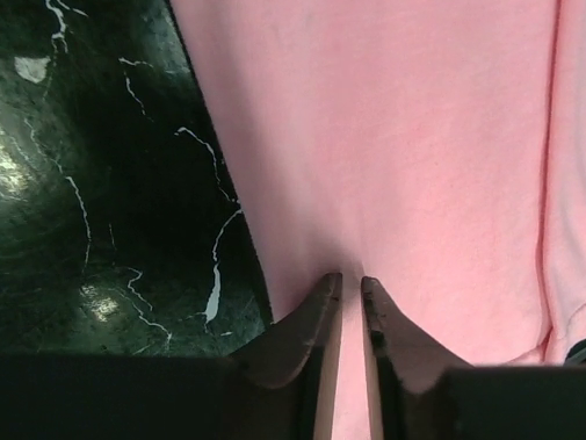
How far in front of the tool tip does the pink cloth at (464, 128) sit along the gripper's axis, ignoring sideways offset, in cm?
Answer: 3.9
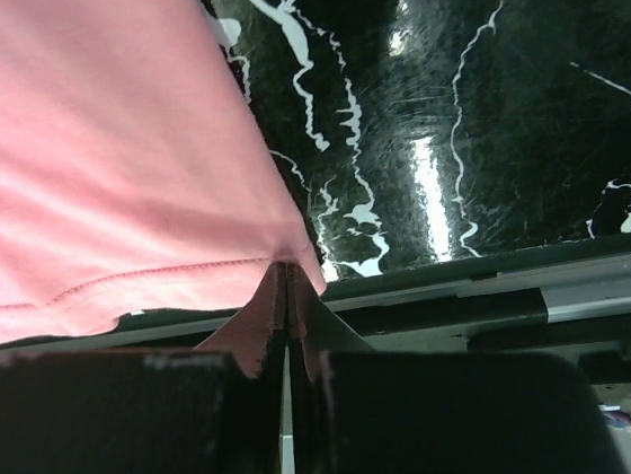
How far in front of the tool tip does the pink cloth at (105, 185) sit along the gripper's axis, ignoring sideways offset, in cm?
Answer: 1.0
